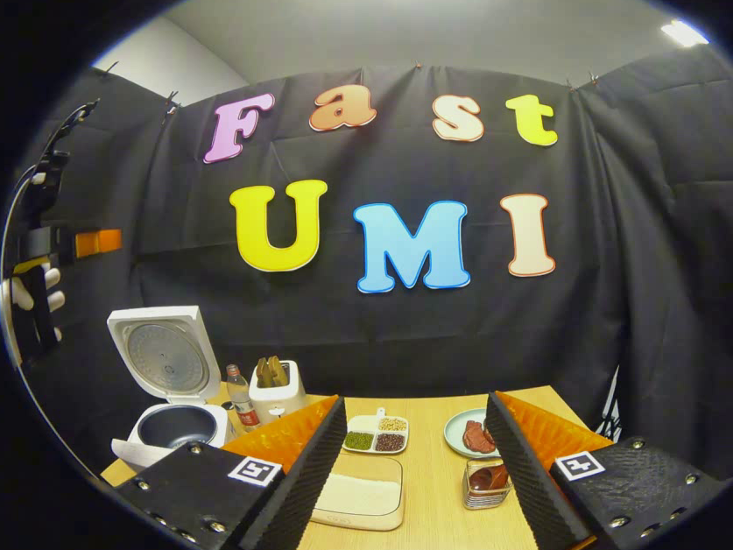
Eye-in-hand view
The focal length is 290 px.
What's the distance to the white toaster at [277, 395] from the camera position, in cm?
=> about 54.4 centimetres
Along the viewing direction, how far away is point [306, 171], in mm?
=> about 840 millimetres
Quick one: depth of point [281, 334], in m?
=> about 0.866 metres
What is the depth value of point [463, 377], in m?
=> about 0.823 metres
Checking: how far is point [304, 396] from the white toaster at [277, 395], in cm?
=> about 9.8 centimetres
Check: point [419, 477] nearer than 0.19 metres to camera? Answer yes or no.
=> no
